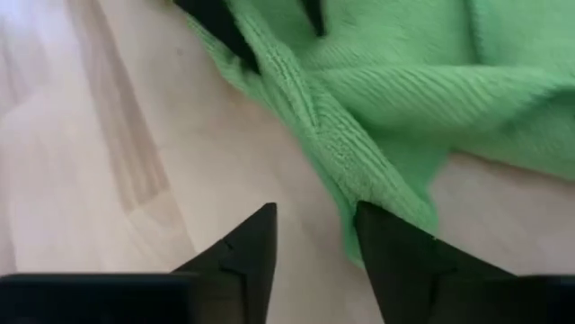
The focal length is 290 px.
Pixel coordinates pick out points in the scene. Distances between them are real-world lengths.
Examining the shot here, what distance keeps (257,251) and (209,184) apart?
0.067m

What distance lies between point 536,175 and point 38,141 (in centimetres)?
23.3

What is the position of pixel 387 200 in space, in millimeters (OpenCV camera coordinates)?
(36, 13, 106)

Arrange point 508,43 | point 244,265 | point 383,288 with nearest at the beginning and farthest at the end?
point 244,265 → point 383,288 → point 508,43

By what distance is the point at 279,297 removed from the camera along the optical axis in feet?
0.369

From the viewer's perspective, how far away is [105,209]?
139mm

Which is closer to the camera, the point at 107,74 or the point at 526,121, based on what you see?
the point at 526,121

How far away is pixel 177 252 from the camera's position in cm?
12.6

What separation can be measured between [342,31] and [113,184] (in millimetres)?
132

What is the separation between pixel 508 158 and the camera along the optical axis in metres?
0.104

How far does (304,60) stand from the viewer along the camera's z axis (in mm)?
136

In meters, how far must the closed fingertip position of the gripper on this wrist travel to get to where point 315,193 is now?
0.012

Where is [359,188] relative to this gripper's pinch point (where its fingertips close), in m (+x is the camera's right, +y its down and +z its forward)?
(0.016, -0.009, 0.001)

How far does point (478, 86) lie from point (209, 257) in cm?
9.9

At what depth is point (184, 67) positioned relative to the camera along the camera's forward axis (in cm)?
14.5

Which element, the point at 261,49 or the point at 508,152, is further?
the point at 261,49

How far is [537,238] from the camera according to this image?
9.7 centimetres

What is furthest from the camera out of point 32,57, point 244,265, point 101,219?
point 32,57

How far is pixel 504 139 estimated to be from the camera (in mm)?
103

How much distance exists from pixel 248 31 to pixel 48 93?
0.125 m

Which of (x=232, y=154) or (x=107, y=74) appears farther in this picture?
(x=107, y=74)

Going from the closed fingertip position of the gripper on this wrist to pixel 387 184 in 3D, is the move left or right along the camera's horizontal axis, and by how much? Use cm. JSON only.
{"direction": "right", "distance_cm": 2.5}

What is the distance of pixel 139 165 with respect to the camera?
140 millimetres

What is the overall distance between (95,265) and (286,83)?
12.1cm

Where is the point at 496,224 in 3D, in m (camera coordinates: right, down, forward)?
(0.072, 0.021, 0.100)

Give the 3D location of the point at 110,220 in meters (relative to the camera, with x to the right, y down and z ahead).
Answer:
(-0.085, 0.027, 0.137)

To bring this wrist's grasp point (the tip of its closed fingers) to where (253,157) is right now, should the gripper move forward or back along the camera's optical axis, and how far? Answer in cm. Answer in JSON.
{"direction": "forward", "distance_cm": 1.9}
